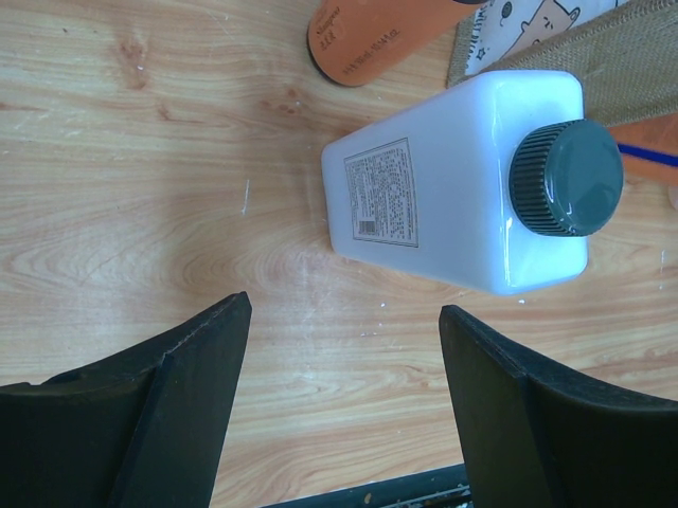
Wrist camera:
1. how far away is the white rectangular bottle seen at [456, 180] from the point at [288, 127]
Answer in millimetres. Digits only.
152
2. The white rectangular bottle seen at [456, 180] nearer to the lens than the point at [336, 20]?
yes
3. Is the gap between the camera and the point at [552, 391] smaller than 57 mm?
no
4. What's the distance from my viewpoint to the point at [591, 370] in millimetres? Digits only.
396
